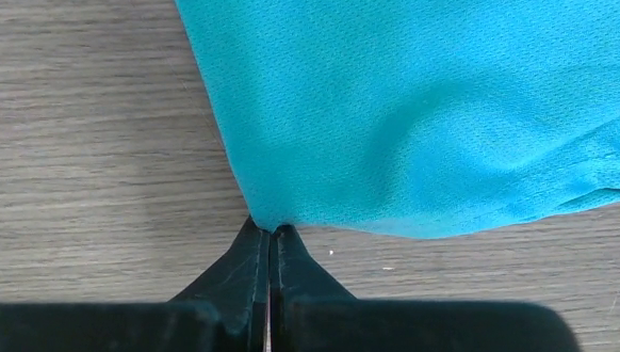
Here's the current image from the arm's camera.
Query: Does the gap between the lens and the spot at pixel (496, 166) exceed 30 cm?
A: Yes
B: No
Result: B
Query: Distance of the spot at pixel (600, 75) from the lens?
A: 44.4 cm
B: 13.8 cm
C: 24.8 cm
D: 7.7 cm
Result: B
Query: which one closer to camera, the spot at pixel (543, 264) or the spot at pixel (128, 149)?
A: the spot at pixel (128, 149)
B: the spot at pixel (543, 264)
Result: A
